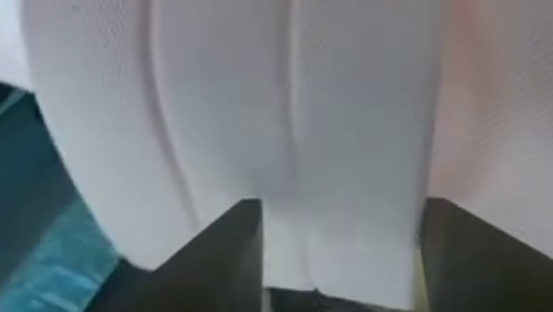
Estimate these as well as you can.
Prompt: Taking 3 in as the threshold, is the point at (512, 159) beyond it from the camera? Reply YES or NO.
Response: YES

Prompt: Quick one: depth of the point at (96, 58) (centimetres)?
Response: The camera sees the point at (96, 58) at a depth of 11.6 cm.

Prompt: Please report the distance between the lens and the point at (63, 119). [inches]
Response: The camera sees the point at (63, 119) at a depth of 5.1 in.

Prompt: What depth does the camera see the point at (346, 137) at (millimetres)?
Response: Looking through the camera, the point at (346, 137) is about 103 mm away.

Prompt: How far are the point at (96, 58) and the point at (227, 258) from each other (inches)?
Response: From the point at (96, 58) to the point at (227, 258) it is 2.2 in.

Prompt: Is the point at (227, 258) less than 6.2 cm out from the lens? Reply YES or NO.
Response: NO

